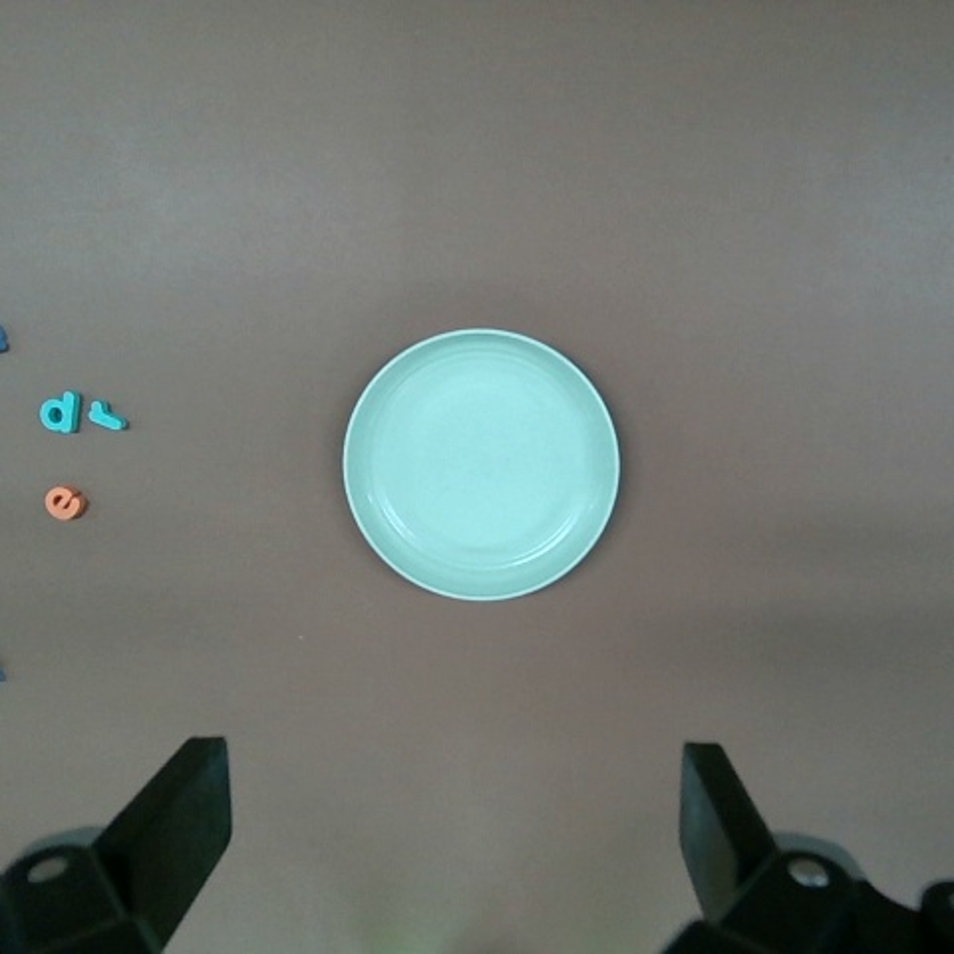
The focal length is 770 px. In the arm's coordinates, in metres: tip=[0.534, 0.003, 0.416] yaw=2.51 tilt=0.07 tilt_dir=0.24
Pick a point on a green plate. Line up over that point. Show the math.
Green plate: at (479, 462)
Spot straight below the gripper: (517, 468)
Offset right in the image ≈ -0.028 m
Offset up in the image ≈ 0.004 m
Image right, in the arm's axes = (cos(yaw), sin(yaw)) = (cos(2.51), sin(2.51)) = (-0.807, 0.590)
Image up, in the arm's axes = (-sin(yaw), cos(yaw)) = (-0.590, -0.807)
Move = offset right × image right + offset up × image up = -0.028 × (-0.807, 0.590) + 0.004 × (-0.590, -0.807) = (0.020, -0.020) m
Target = tip + move = (0.534, 0.003) + (0.020, -0.020) = (0.554, -0.017) m
Length of the move = √(0.020² + (-0.020)²) = 0.028 m
Lined up before the move (within 0.02 m)? 0.028 ≥ 0.02, so no
